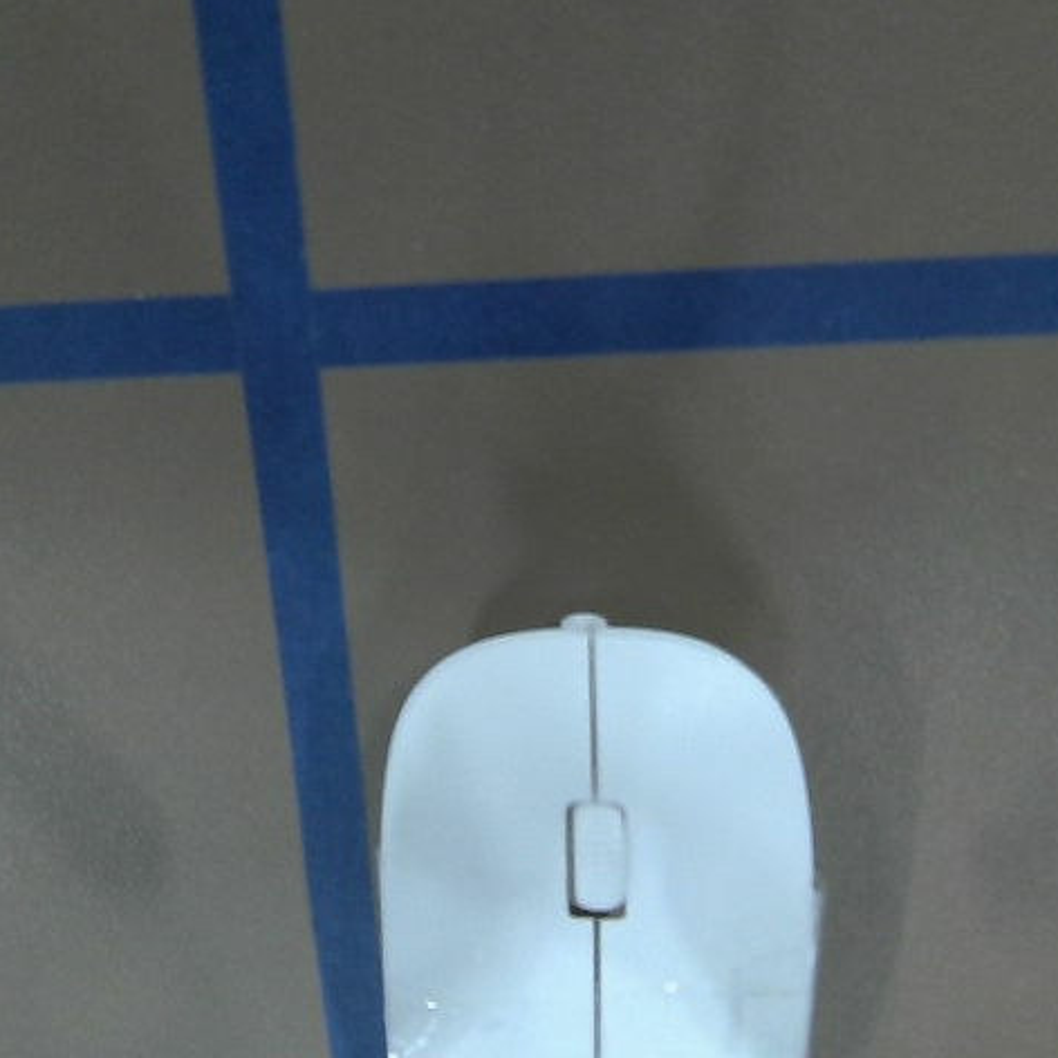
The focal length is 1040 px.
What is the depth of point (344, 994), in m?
0.17
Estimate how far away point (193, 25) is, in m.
0.12
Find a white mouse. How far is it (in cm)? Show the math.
Pixel: (599, 868)
Edge pixels: (382, 836), (810, 836)
Size in the image = 810 - 382 = 428 px
Actual size ≈ 5.5 cm
Distance from the camera = focal length · actual size / size in the image = 1040 · 5.5 / 428 = 13.4 cm
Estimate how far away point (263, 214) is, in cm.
12.8
